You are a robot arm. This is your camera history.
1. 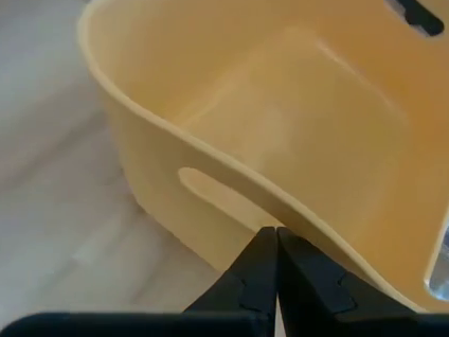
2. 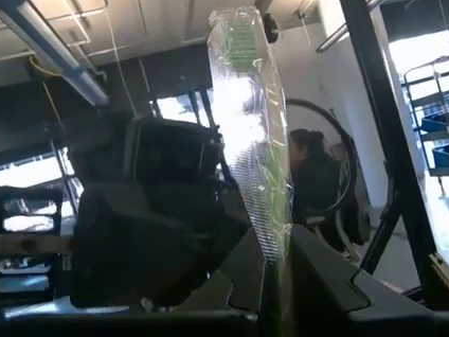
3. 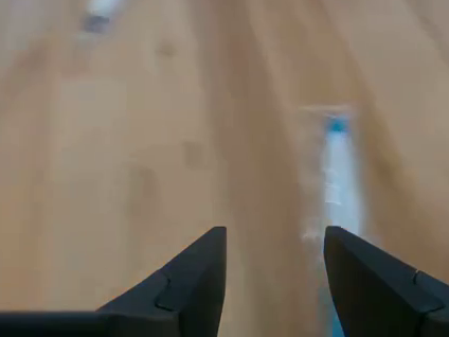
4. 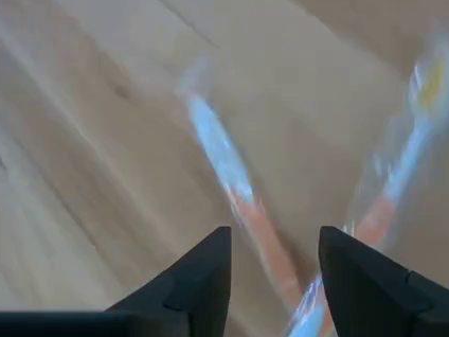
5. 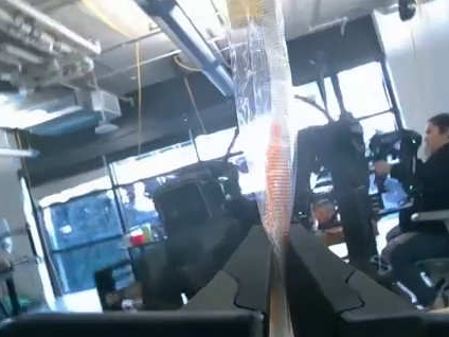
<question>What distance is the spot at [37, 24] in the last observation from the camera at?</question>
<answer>3295 millimetres</answer>
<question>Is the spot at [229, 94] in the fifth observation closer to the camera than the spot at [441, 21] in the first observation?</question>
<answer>No</answer>
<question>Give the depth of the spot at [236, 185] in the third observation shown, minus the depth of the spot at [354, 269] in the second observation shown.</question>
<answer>92 millimetres</answer>
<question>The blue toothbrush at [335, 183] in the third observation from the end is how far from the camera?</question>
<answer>152 millimetres</answer>
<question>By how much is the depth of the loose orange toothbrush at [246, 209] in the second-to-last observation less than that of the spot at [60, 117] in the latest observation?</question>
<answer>4547 millimetres</answer>
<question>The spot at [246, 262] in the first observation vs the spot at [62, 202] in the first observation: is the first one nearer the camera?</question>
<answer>Yes</answer>
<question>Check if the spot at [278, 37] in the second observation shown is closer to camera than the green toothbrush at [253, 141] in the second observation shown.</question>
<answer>No</answer>
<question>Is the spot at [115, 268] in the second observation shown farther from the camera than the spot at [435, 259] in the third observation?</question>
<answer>Yes</answer>
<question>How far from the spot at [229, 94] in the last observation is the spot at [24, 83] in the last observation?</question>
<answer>2351 millimetres</answer>
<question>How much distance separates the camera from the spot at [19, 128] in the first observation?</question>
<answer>171 millimetres</answer>
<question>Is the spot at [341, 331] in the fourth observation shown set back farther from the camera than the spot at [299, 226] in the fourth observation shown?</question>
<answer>No</answer>
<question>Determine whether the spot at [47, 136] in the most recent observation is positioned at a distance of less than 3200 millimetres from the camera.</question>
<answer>No</answer>
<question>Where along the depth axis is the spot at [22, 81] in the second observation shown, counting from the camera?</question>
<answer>4583 millimetres</answer>
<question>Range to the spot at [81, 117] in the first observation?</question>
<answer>186 millimetres</answer>
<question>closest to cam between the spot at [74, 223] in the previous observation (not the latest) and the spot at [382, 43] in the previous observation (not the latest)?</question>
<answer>The spot at [382, 43] in the previous observation (not the latest)</answer>
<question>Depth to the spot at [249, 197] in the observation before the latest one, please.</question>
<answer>156 millimetres</answer>
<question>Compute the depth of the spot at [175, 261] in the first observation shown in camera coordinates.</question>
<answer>177 millimetres</answer>
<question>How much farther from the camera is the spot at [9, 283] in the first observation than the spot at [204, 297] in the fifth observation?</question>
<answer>84 millimetres</answer>
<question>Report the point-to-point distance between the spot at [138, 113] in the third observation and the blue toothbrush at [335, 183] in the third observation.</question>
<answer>116 millimetres</answer>
